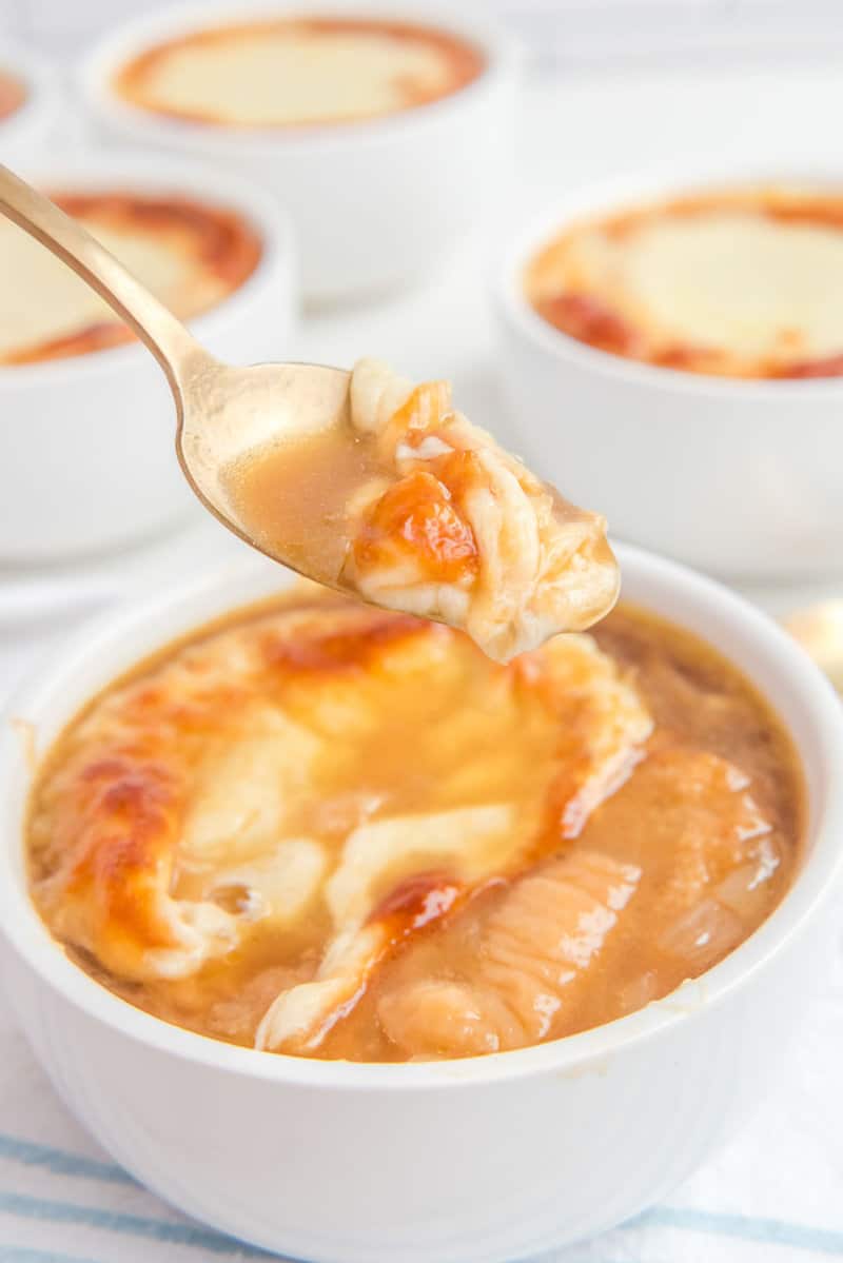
Operator: I'm wondering whether the spoon bowl at (249, 426) is less wide than 70 millimeters.
Robot: Yes.
Operator: How long would the melted cheese at (312, 785) be if I held it up to a ruler? No need to be exact. Reply in plain English.
Robot: Maybe 85 millimeters.
Operator: Quick question, how long is the soup on spoon at (426, 519)? No need to be exact. Reply in plain English.
Robot: I'd say 52 millimeters.
Operator: distance camera the soup on spoon at (426, 519)
No need to be exact. Reply in plain English.
Robot: It's 342 millimeters away.
Operator: How far off is the spoon bowl at (249, 426) from whoever took this picture? No need to be exact. Reply in plain English.
Robot: Maybe 362 millimeters.
